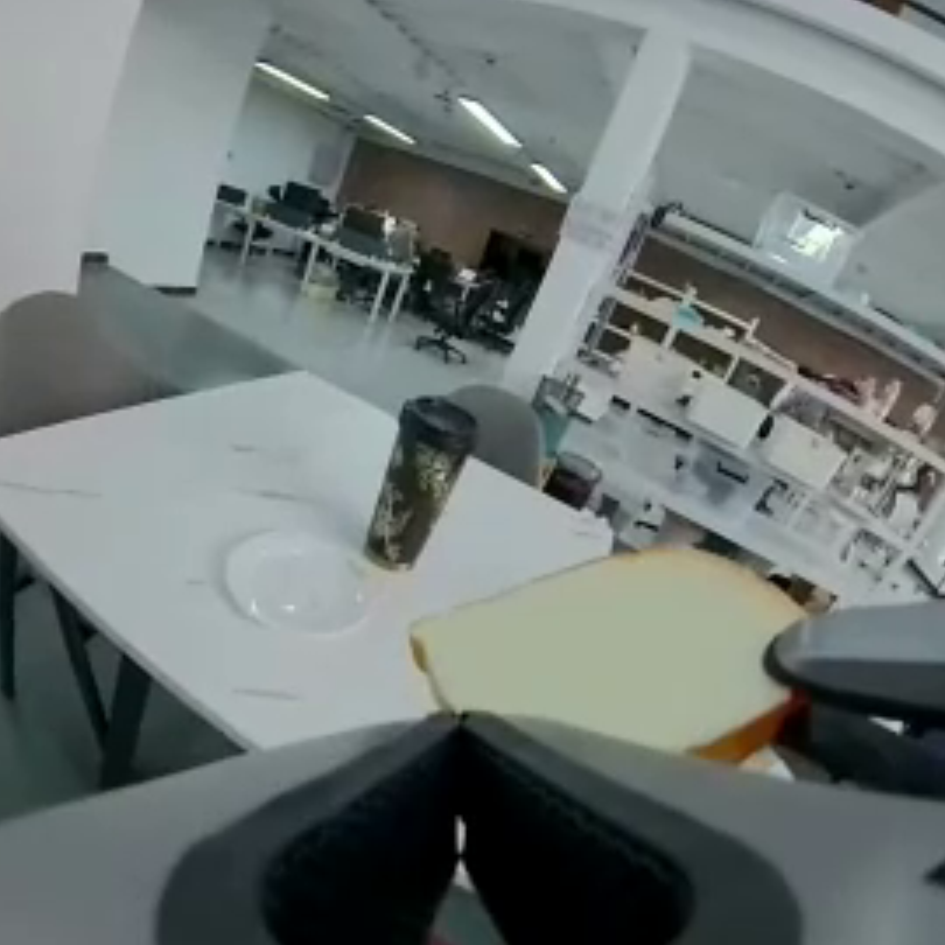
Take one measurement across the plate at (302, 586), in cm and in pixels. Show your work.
Physical size ≈ 14.3 cm
Opposite edges: (229, 566), (369, 597)
Size in the image = √((369 − 229)² + (597 − 566)²) = 143 px
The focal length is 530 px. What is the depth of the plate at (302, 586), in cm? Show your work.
Distance = focal length × physical size / size in the image = 530 × 14.3 / 143 = 53.0 cm
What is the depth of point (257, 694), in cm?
37.7
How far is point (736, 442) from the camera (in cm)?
225.4
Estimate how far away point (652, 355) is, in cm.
239.4
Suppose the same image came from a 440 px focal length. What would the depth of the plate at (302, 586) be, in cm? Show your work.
Distance = focal length × physical size / size in the image = 440 × 14.3 / 143 = 44.0 cm
